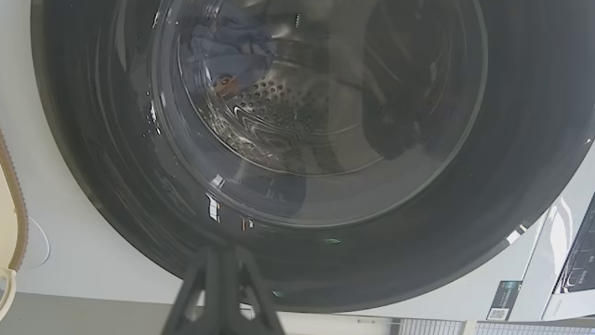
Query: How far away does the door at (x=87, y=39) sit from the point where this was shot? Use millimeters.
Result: Approximately 353 mm.
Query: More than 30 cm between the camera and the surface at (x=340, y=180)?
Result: Yep.
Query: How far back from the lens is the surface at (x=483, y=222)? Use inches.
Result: Approximately 17.0 in.
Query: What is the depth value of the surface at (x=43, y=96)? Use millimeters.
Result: Approximately 375 mm.
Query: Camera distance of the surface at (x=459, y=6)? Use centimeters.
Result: Approximately 38.0 cm.
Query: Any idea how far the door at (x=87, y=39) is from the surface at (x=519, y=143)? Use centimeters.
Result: Approximately 36.5 cm.
